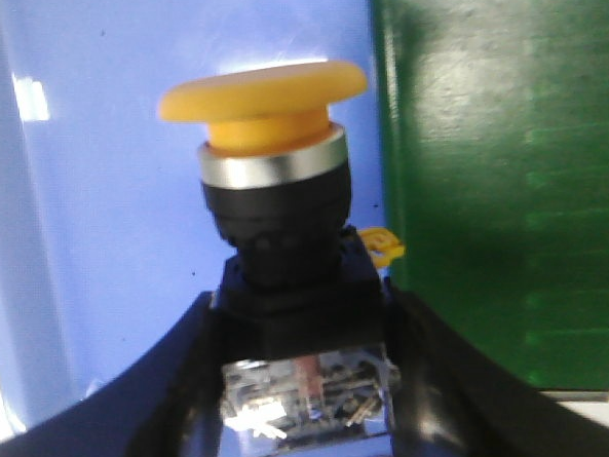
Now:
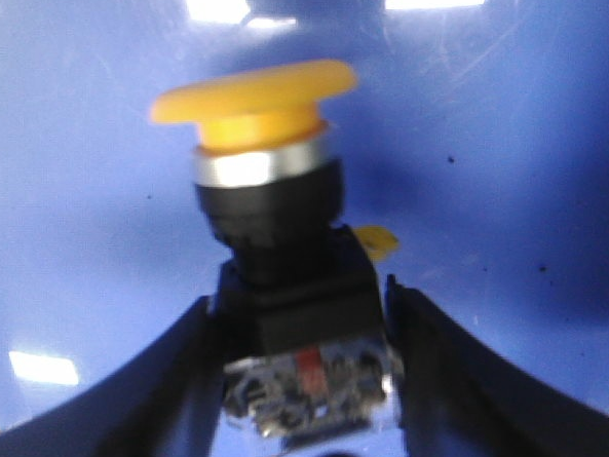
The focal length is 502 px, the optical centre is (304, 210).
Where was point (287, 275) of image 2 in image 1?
moved
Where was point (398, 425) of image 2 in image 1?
on the gripper
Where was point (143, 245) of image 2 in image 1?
[166, 197]
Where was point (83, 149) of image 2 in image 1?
[138, 139]
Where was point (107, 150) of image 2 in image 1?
[150, 139]
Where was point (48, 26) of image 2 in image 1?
[126, 73]
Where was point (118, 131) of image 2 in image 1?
[157, 129]
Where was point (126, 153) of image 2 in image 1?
[160, 141]
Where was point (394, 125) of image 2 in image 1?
hidden
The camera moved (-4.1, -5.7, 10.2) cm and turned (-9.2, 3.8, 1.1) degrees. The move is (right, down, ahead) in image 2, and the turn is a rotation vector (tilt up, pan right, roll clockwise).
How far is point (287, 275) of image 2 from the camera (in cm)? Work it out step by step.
Match in image 1: it moved, so can't triangulate
Depth: about 10.4 cm
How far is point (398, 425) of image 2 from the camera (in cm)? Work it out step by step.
Match in image 1: it moves with the camera, so can't triangulate
Depth: about 11.3 cm
